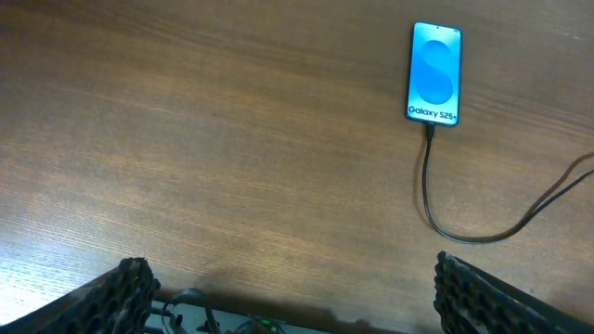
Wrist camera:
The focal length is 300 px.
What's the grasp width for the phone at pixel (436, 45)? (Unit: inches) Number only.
2.9
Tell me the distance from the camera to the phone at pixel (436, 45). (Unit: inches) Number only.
17.3
